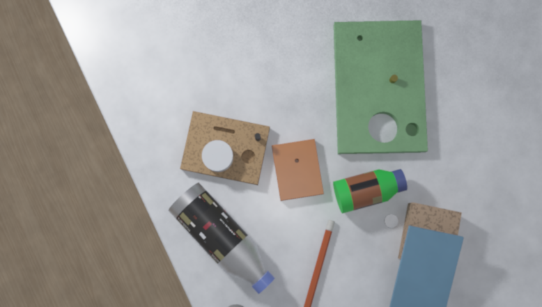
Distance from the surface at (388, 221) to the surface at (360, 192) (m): 0.07
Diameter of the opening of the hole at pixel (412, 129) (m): 0.02
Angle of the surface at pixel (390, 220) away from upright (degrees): 90
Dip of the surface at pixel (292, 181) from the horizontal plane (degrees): 0
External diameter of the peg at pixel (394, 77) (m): 0.01
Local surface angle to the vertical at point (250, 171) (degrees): 90
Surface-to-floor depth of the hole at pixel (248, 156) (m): 0.01
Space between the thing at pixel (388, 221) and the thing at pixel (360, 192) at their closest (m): 0.02
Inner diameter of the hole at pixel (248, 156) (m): 0.02
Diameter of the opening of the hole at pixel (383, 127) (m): 0.04
